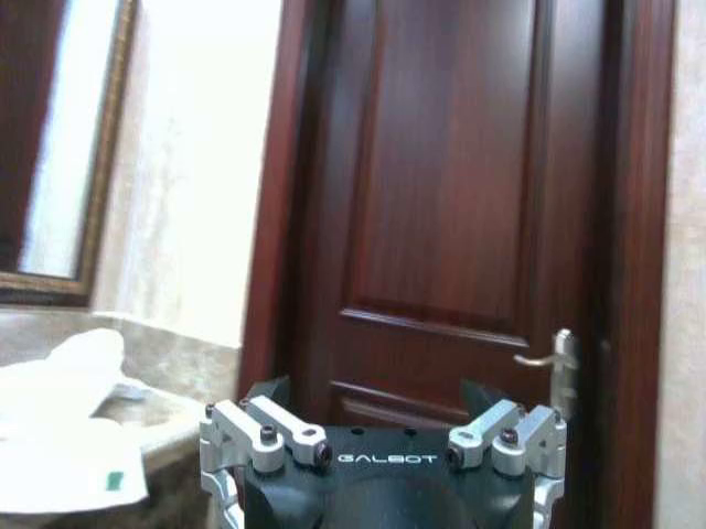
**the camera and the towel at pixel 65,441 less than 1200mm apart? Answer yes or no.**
Yes.

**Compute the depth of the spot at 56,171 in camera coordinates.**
Approximately 1015mm.

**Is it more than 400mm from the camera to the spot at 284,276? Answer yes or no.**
Yes.

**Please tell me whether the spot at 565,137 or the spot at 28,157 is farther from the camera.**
The spot at 28,157 is deeper.

